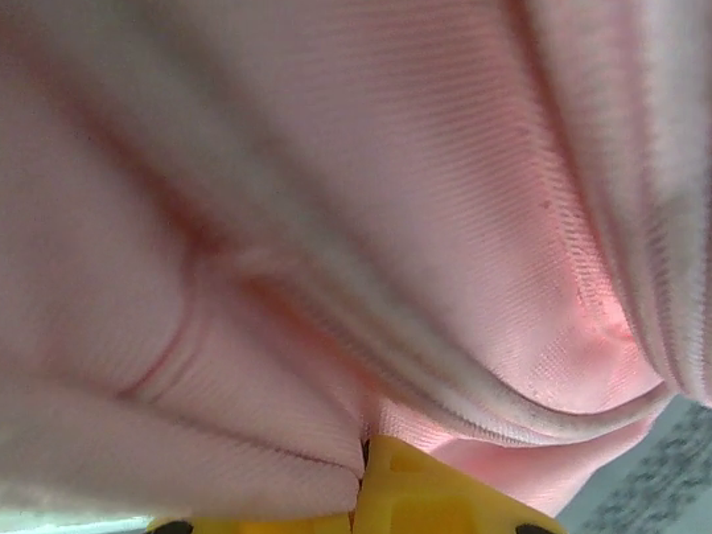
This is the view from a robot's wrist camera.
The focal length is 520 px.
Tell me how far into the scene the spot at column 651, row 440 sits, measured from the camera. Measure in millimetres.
659

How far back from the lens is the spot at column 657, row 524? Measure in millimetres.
637

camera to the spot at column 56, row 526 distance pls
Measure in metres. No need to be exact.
0.23

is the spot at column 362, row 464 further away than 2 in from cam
Yes

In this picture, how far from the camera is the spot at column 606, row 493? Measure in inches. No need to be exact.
27

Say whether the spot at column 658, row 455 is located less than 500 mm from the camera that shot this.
No

